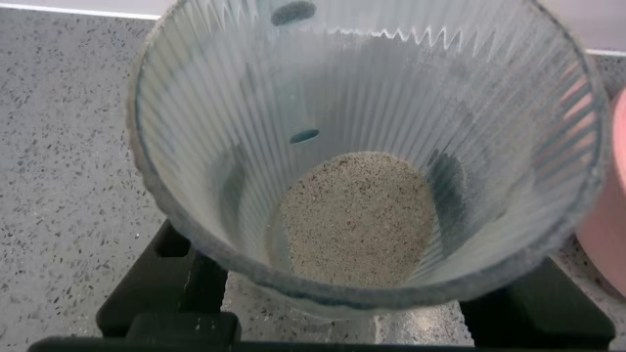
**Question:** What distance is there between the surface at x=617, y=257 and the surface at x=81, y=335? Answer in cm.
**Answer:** 26.9 centimeters

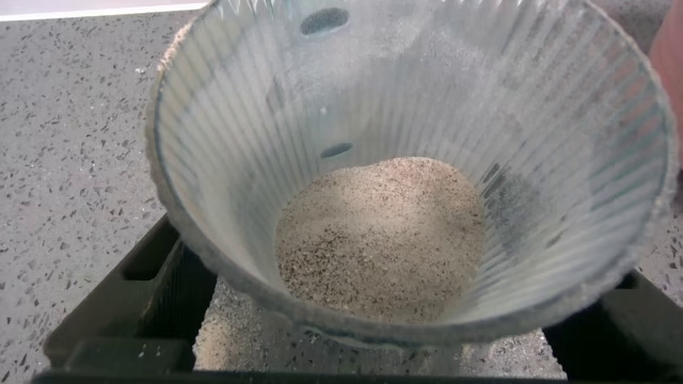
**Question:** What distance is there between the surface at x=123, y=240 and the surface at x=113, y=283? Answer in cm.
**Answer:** 10.4 centimeters

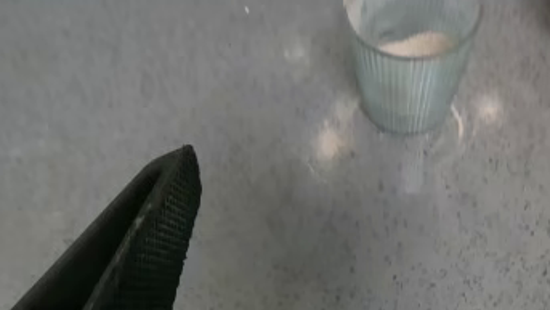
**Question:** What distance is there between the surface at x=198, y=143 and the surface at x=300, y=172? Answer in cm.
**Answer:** 8.7 centimeters

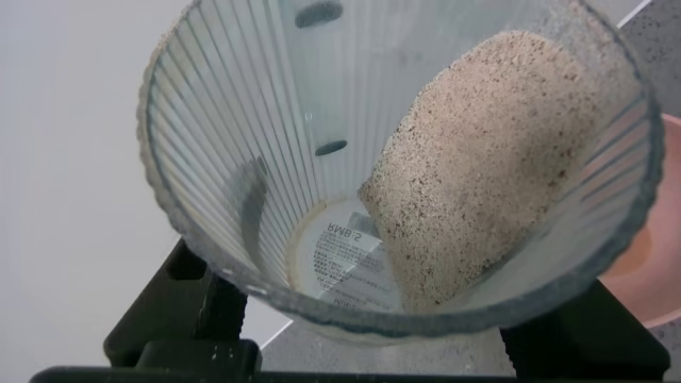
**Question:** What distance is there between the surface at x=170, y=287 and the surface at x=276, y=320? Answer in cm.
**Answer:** 46.8 centimeters

